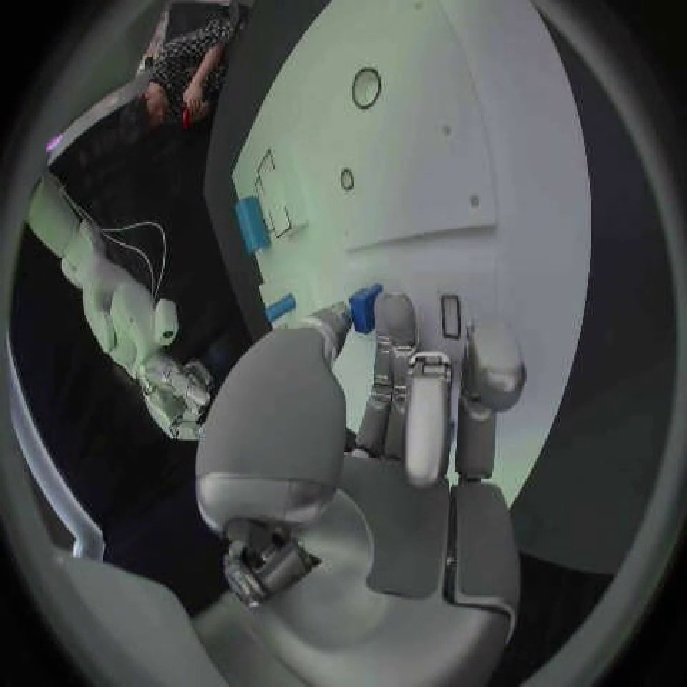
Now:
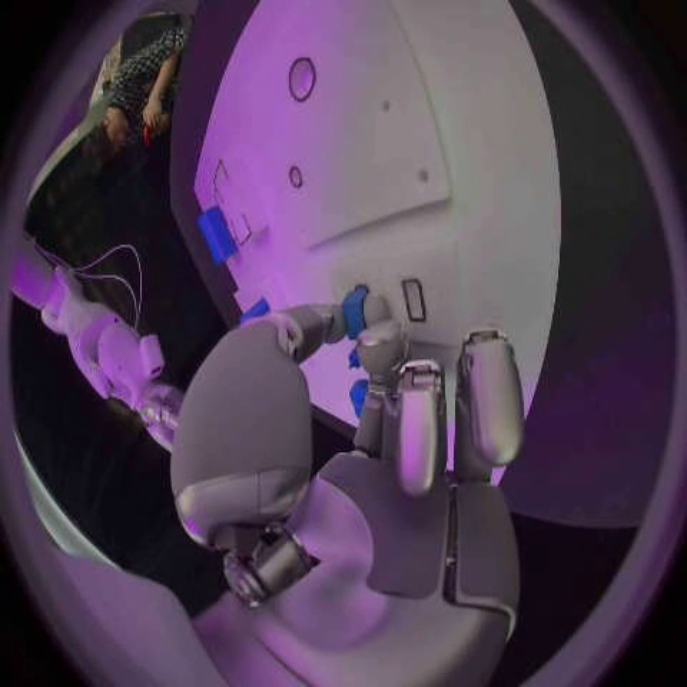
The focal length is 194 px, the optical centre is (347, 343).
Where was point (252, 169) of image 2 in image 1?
[301, 165]
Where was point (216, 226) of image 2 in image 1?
[252, 216]
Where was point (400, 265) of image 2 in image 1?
[441, 281]
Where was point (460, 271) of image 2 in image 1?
[496, 295]
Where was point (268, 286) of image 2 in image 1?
[298, 283]
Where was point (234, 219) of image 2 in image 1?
[273, 211]
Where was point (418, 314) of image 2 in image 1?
[453, 330]
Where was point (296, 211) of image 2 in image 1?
[343, 212]
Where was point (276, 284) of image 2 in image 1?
[308, 282]
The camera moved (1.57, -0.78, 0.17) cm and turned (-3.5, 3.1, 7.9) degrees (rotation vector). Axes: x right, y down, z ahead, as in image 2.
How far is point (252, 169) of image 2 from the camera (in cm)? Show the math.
Match in image 1: (301, 165)
Lens distortion: too large to triangulate
Depth by eye ≈ 13.0 cm
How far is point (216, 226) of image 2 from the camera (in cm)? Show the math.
Match in image 1: (252, 216)
Lens distortion: too large to triangulate
Depth by eye ≈ 19.8 cm
